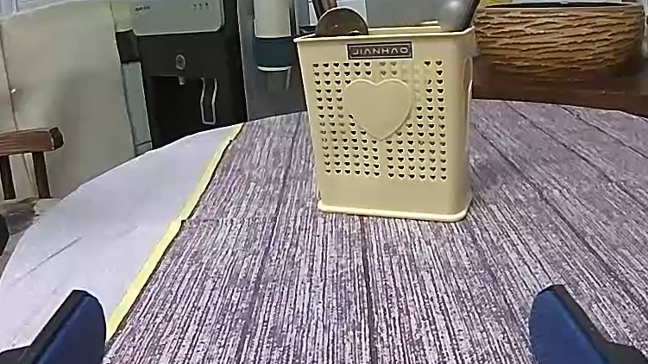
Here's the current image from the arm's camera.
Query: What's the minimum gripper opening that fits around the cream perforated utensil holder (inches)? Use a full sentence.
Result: The breadth of the cream perforated utensil holder is about 5.2 inches.
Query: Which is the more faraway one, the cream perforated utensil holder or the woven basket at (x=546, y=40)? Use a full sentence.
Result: Looking at the cream perforated utensil holder and the woven basket at (x=546, y=40), the one further back is the woven basket.
